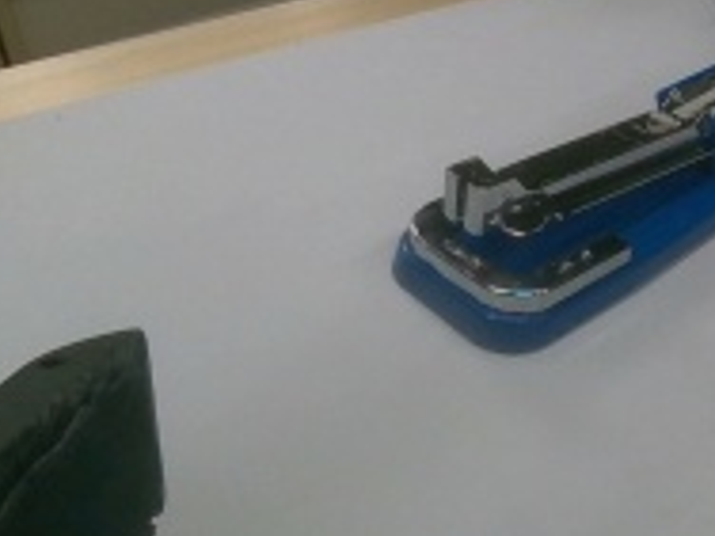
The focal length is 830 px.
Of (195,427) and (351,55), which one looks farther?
(351,55)

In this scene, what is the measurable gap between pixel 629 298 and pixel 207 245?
0.426 ft

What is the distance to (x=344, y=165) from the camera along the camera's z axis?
0.979 ft

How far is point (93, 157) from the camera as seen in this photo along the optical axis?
1.009ft

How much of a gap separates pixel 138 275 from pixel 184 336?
0.107 feet

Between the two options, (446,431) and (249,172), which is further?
(249,172)

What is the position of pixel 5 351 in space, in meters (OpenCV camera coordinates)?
(-0.093, 0.023, 0.229)

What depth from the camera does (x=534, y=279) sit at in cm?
21.9

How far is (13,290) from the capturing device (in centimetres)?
24.9

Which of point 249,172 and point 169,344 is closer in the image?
point 169,344

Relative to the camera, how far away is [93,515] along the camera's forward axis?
8.0 centimetres

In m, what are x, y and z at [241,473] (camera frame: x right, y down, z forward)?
(-0.026, 0.048, 0.192)

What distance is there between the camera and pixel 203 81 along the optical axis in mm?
353

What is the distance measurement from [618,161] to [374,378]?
98 millimetres

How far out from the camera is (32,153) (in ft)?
1.022

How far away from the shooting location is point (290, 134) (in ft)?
1.042
